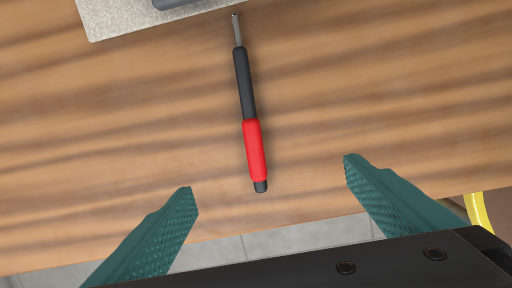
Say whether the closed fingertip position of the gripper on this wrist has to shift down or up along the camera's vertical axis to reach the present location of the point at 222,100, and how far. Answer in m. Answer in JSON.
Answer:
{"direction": "up", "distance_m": 0.085}

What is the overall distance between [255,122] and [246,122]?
0.42 inches

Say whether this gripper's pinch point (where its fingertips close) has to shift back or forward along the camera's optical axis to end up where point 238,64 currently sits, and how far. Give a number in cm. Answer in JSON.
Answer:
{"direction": "forward", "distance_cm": 10.4}

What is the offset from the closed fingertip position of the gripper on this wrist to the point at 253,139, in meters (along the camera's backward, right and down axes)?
(-0.115, -0.011, -0.036)

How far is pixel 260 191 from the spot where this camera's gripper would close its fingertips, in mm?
139

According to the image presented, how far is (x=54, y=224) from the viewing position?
0.36 meters

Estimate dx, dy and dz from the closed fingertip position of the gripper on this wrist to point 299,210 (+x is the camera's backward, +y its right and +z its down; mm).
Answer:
(-158, 50, 59)

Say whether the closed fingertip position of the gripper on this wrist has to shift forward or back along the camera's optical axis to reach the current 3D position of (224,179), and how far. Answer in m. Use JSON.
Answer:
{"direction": "forward", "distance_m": 0.154}

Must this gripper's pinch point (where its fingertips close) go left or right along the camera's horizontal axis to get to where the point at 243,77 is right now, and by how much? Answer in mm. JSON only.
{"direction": "left", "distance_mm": 23}

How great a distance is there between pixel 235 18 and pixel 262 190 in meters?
0.21

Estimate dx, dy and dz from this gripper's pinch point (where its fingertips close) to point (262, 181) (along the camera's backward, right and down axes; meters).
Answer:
(-0.133, 0.000, 0.016)

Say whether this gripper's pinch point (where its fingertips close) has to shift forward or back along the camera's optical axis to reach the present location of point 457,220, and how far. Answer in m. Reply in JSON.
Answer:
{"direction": "back", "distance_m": 0.099}

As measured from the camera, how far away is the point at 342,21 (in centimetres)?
28.8

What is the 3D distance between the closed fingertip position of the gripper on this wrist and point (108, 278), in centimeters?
11.0

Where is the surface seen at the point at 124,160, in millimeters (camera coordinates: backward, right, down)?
(-338, -176, 22)

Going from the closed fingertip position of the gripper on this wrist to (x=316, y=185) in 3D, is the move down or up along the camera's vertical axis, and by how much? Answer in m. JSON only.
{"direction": "down", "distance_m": 0.024}

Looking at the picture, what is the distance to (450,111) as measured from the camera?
303mm

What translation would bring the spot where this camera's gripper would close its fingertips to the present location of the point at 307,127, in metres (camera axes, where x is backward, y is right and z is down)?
(-0.133, 0.056, -0.051)

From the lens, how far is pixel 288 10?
288 mm

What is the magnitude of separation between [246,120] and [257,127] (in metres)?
0.01
